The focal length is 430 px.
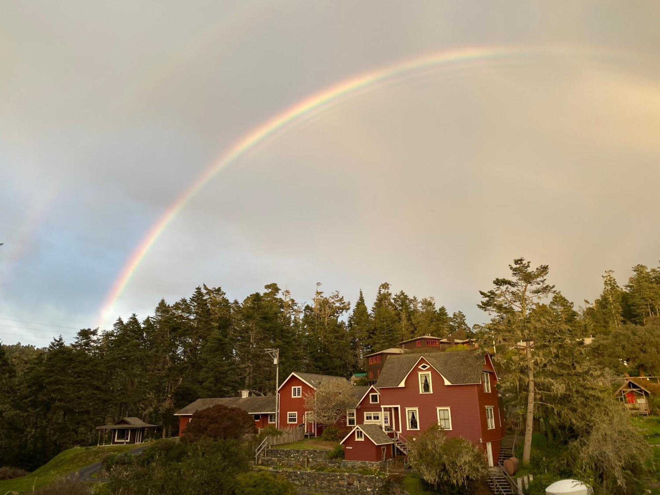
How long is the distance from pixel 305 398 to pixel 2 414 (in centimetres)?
4375

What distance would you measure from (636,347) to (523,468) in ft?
119

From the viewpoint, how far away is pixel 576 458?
3194 centimetres

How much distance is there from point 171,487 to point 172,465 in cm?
226

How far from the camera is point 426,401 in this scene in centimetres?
4072

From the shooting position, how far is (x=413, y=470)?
3350 cm

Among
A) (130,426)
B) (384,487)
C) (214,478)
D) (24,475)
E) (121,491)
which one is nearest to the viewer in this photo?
(121,491)

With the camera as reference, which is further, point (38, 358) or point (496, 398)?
point (38, 358)

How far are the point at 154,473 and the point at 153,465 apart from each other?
80 cm

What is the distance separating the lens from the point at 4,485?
37000 mm

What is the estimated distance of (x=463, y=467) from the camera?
29.4m

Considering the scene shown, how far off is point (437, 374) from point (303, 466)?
48.0 feet

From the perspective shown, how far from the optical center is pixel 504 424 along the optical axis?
4547 centimetres

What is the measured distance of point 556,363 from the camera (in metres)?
36.5

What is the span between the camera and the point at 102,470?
40.7 m

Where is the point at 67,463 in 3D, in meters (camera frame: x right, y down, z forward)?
(-29.66, 24.37, 48.84)

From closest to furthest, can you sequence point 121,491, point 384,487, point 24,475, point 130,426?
1. point 121,491
2. point 384,487
3. point 24,475
4. point 130,426

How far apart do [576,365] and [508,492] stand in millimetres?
11895

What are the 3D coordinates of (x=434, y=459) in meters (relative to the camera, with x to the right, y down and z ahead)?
(7.29, 14.84, 30.30)

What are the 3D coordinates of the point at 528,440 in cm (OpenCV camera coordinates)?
(1601, 1561, 3497)

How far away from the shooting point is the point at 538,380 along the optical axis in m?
36.1

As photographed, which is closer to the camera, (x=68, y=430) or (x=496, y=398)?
(x=496, y=398)

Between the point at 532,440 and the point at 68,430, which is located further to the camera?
the point at 68,430
